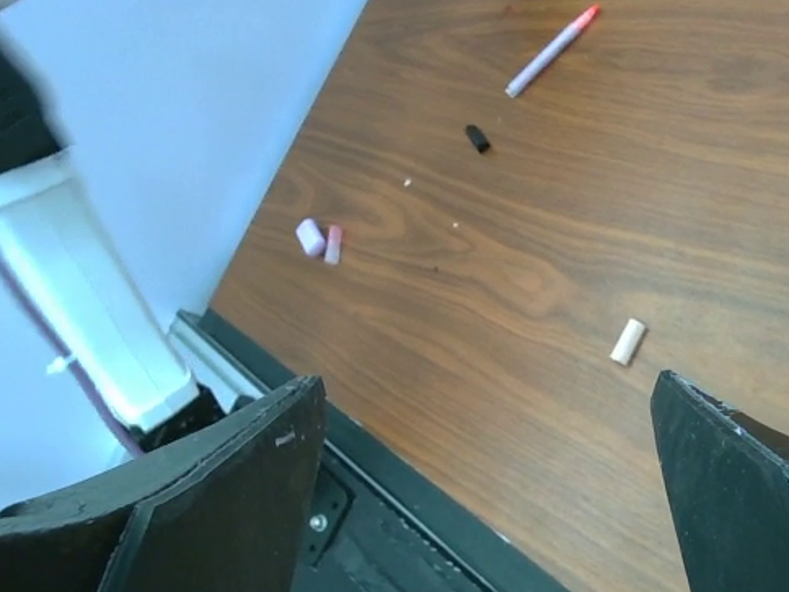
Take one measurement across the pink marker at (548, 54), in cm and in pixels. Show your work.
Real size ≈ 10.4 cm
Endpoints: (509, 94), (597, 6)
Size in the image = √((597 − 509)² + (94 − 6)²) = 124 px
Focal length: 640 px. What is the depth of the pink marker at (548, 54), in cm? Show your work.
Distance = focal length × real size / size in the image = 640 × 10.4 / 124 = 53.7 cm
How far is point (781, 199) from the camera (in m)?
0.409
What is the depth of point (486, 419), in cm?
48.4
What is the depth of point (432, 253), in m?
0.569
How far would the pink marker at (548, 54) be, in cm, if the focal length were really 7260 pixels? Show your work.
Distance = focal length × real size / size in the image = 7260 × 10.4 / 124 = 608.9 cm
